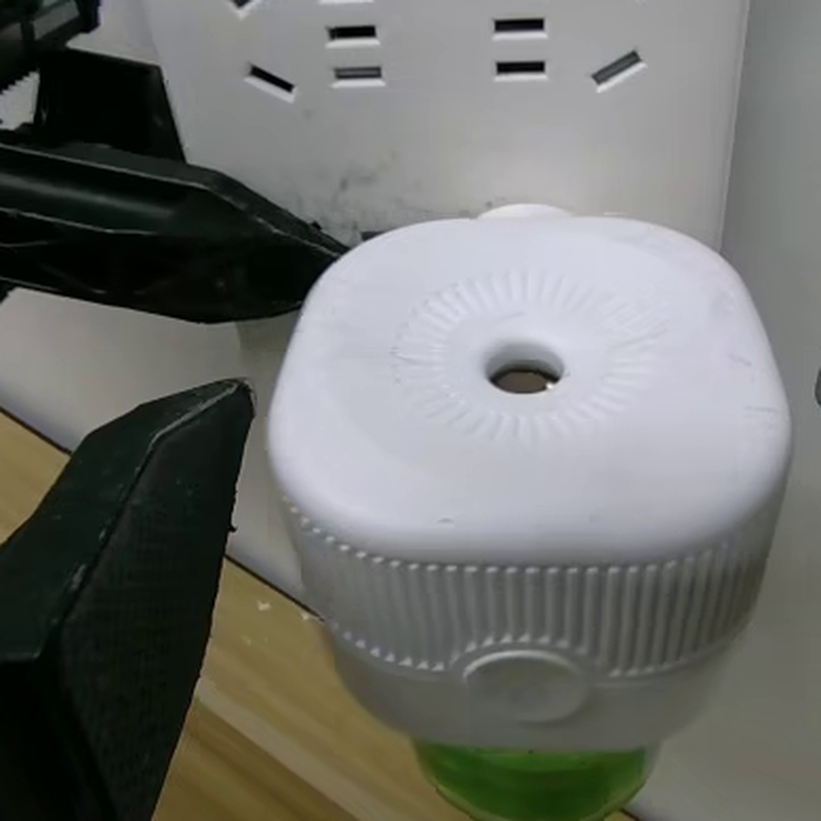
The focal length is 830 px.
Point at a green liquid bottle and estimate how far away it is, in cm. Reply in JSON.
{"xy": [535, 784], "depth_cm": 12.0}
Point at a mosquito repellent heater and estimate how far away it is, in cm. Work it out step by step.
Pixel: (531, 441)
Opposite edges: (302, 574), (791, 449)
Size in pixels = √((791 - 302)² + (574 - 449)²) = 505 px
True size ≈ 5.5 cm
Depth = focal length × true size / size in pixels = 830 × 5.5 / 505 = 9.0 cm
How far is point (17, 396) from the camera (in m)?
0.435
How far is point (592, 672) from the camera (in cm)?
8.8
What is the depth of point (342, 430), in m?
0.091
